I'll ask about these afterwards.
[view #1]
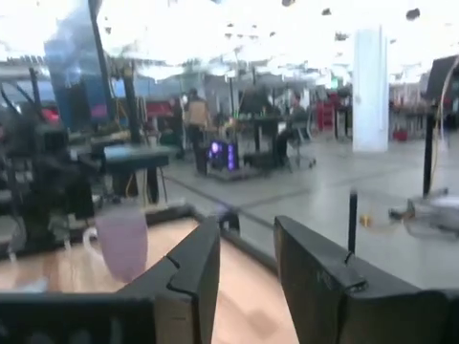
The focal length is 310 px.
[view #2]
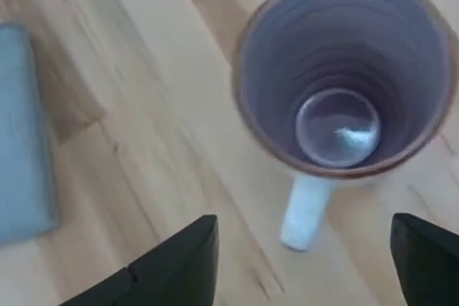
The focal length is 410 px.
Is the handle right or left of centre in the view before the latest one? left
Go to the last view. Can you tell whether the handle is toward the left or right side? right
